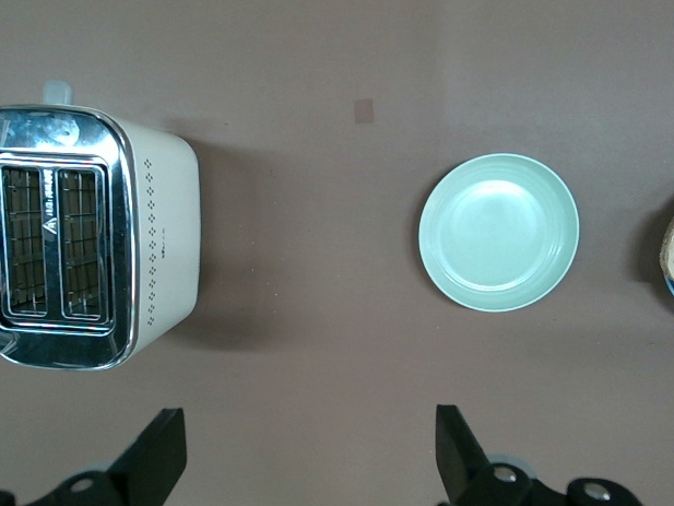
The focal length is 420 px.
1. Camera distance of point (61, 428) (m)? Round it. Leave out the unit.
0.61
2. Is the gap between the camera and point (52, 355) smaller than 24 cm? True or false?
False.
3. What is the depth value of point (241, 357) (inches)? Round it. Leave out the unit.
23
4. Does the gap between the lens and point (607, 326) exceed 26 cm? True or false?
True.
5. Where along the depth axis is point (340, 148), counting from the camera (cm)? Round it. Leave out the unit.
54
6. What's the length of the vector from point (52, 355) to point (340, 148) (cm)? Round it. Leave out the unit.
39
